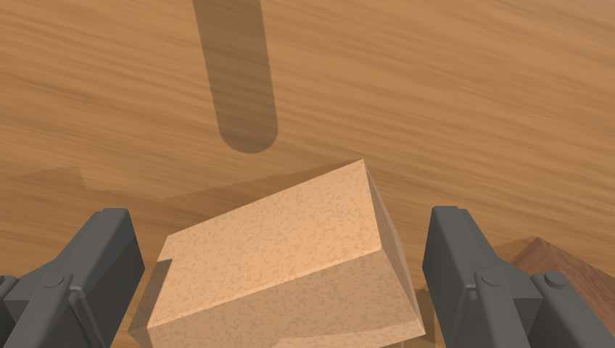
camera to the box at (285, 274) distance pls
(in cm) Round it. 13 centimetres
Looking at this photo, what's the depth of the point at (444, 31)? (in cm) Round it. 14 centimetres
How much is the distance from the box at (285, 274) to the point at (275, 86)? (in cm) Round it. 6 centimetres
